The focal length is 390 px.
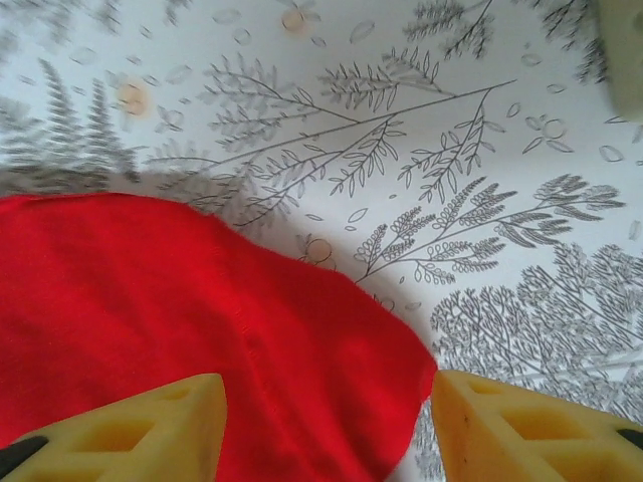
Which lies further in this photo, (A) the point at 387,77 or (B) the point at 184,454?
(A) the point at 387,77

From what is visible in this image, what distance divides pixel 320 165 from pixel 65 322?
124mm

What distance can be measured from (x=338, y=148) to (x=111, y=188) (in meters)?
0.103

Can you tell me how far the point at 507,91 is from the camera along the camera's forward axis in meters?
0.157

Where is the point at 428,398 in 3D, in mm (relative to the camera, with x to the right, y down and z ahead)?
(44, 67, 165)

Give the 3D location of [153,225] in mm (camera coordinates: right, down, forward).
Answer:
(-70, -6, 160)

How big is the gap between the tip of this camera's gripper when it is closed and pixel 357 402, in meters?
0.058

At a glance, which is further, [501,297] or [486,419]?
[501,297]

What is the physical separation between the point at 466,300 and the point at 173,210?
0.126 meters

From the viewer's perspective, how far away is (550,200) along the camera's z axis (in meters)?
0.157

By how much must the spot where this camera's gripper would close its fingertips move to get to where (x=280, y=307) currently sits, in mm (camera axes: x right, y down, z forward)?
(-18, -10, 55)

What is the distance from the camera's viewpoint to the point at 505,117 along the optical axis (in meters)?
0.157

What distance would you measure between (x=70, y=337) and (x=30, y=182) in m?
0.075

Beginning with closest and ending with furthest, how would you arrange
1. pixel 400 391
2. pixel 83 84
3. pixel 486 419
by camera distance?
pixel 486 419 < pixel 400 391 < pixel 83 84

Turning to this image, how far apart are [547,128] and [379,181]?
0.070 metres

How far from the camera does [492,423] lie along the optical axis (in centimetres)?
6.6

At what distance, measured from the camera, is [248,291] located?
150 mm

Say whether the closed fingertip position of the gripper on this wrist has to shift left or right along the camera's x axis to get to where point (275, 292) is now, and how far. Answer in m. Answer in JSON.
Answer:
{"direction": "left", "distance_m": 0.020}

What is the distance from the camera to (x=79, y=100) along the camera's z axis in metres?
0.174

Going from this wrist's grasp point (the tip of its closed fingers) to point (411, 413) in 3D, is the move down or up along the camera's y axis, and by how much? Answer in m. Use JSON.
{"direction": "down", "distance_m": 0.029}

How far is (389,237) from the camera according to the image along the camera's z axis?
164mm

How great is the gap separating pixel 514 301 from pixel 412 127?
83 millimetres

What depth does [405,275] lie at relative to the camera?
164 mm

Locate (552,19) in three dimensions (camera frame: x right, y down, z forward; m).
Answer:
(0.091, -0.088, 0.154)

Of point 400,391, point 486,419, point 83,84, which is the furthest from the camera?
point 83,84

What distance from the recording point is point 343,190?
0.540ft

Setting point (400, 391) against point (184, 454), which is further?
point (400, 391)
